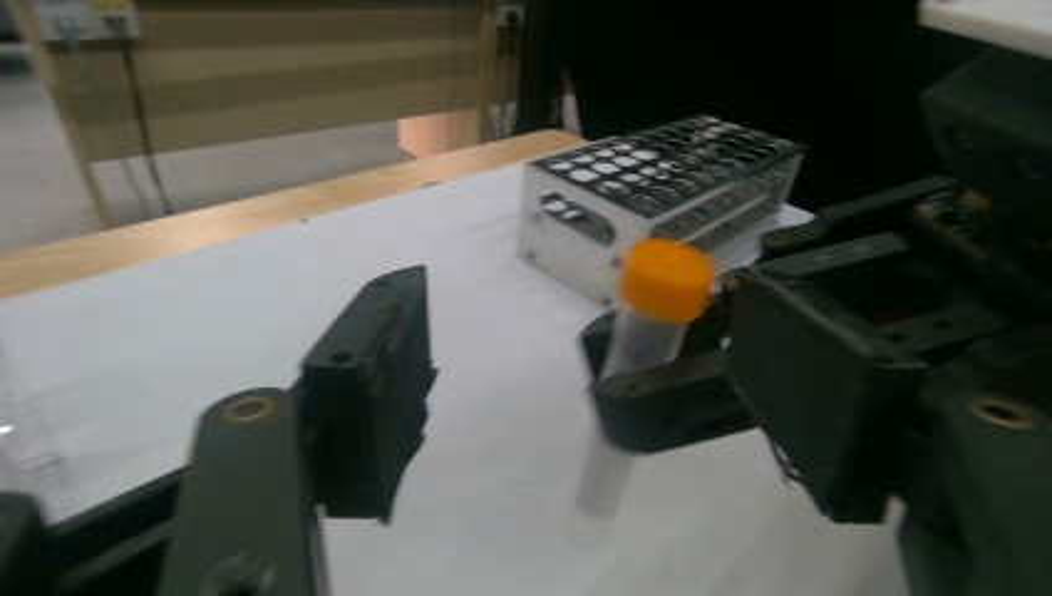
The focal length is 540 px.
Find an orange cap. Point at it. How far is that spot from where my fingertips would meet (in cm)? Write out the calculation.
Where the fingertips would meet: pixel (572, 307), depth: about 11.2 cm
Orange cap: pixel (671, 271), depth: about 12.4 cm
Forward = object depth - fingertip depth = 12.4 - 11.2 = 1.2 cm
Right of the fingertips: about 2.4 cm
Down from the fingertips: about -0.8 cm
Total distance = sqrt(forward^2 + right^2 + down^2) = sqrt(1.2^2 + 2.4^2 + (-0.8)^2) = 2.8 cm
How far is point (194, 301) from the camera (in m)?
0.330
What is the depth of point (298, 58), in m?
1.419
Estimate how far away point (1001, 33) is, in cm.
12.1
